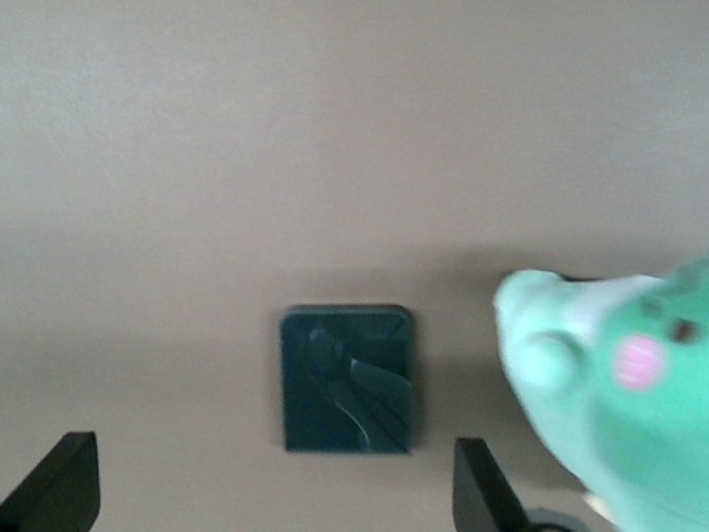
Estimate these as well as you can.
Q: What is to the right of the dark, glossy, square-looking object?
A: A mint-green plush toy with a pink cheek is to its right.
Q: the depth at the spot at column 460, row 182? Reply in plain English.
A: I'd say 0.337 m.
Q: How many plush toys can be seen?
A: One
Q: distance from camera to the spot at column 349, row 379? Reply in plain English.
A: Close to 0.348 m.
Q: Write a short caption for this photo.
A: Plush toy and dark glossy object between gripper fingers
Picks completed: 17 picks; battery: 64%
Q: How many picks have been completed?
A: 17 picks
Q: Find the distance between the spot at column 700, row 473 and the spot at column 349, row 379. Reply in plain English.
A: Roughly 0.196 m in a straight line.
